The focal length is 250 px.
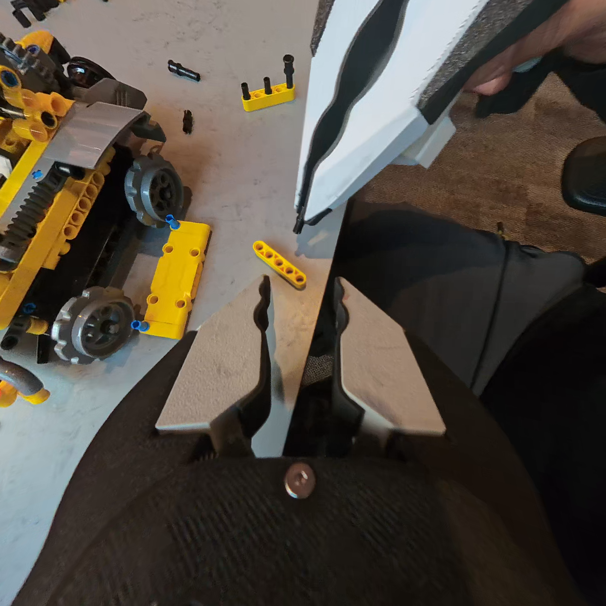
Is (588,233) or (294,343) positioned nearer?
(294,343)

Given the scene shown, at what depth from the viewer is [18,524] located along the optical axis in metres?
0.13

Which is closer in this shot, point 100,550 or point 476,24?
point 100,550

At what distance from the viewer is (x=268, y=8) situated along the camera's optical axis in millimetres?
215

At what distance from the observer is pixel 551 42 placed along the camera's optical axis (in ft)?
0.30

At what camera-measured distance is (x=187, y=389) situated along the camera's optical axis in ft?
0.24

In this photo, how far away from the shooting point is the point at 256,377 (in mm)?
75

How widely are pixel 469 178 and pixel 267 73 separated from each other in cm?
104.2

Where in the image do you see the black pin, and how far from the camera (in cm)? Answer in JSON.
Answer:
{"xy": [297, 227], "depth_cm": 13.9}

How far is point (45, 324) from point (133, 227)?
0.07m

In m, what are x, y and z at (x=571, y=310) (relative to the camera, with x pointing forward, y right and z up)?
(0.227, 0.240, -0.007)

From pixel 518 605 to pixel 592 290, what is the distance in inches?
12.97

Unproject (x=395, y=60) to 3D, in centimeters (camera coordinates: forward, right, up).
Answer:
(8.7, 3.2, 8.4)

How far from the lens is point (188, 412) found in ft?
0.22

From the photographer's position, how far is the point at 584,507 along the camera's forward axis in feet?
0.43

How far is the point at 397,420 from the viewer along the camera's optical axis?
6.4 centimetres

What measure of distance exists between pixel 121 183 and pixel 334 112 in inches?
4.92

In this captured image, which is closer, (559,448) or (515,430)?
(559,448)
